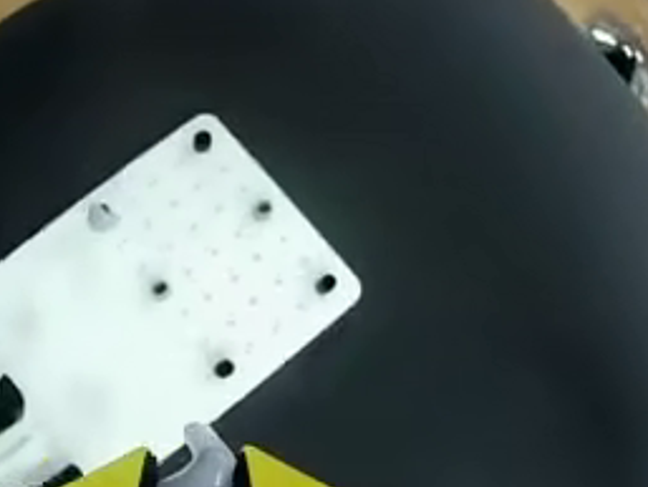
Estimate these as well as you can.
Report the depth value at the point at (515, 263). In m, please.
0.376 m, roughly.
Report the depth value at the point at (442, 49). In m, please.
0.416 m, roughly.
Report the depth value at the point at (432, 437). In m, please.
0.330 m, roughly.
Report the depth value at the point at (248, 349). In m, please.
0.313 m, roughly.
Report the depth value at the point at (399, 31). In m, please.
0.411 m, roughly.
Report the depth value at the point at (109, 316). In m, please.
0.298 m, roughly.
